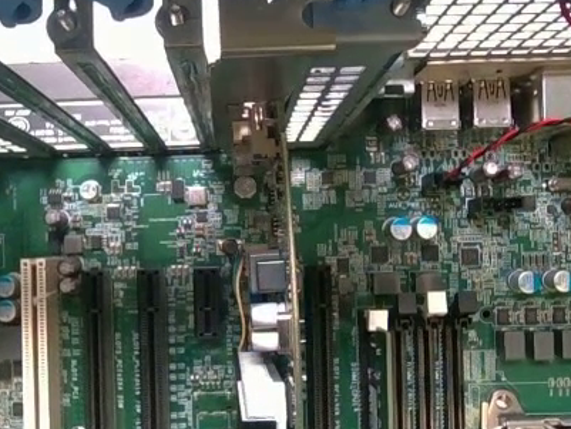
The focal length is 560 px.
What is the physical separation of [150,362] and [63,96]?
10.7cm

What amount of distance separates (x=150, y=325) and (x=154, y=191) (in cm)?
5.0

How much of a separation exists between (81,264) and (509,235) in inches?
6.27

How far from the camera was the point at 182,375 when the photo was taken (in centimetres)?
20.4

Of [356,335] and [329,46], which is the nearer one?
[329,46]

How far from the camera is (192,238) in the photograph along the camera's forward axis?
0.682ft

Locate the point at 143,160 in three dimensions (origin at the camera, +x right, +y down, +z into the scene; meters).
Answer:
(-0.054, -0.020, 0.208)

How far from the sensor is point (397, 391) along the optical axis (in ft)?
0.68

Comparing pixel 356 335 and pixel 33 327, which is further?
pixel 356 335

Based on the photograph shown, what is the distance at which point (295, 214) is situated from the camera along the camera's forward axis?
0.21 metres

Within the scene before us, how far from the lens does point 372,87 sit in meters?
0.14

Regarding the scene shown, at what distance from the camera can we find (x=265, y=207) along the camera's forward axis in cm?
21.1

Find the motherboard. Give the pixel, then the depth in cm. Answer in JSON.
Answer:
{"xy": [124, 218], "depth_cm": 20.6}

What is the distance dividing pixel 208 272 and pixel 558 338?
13.0 cm

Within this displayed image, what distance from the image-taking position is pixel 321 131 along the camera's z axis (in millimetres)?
187

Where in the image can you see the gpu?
[268, 319]

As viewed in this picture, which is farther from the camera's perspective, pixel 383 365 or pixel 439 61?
pixel 383 365

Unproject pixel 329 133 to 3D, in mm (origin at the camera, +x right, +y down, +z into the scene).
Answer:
(14, -27, 189)

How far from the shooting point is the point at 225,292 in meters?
0.21
